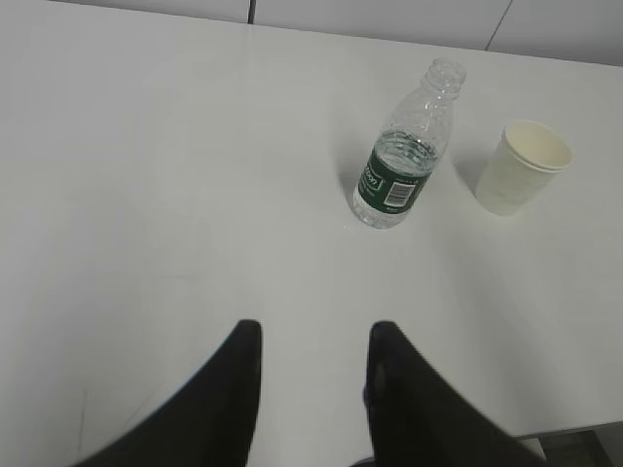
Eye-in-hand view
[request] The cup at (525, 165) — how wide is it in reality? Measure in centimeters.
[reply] approximately 6.1 centimeters
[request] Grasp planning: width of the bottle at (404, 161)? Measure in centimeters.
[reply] approximately 5.7 centimeters
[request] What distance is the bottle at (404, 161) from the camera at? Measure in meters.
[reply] approximately 0.402 meters
